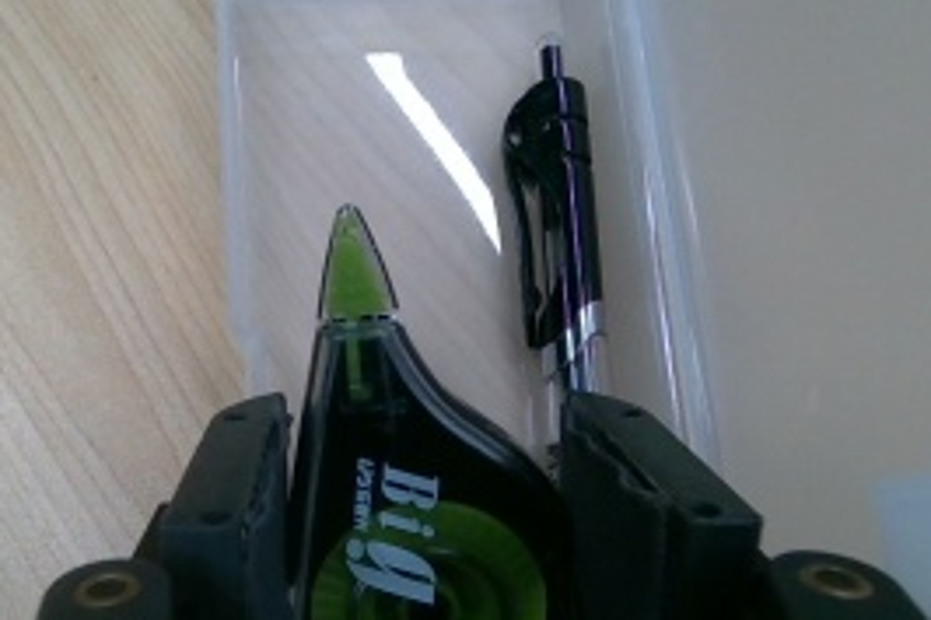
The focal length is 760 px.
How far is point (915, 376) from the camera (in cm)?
14.8
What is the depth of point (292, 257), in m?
0.143
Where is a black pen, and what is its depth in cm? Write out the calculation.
Location: (558, 204)
Endpoints: (520, 221), (594, 214)
Size in pixels = √((594 − 520)² + (221 − 214)²) = 74 px
True size ≈ 1.3 cm
Depth = focal length × true size / size in pixels = 760 × 1.3 / 74 = 13.4 cm
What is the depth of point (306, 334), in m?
0.141
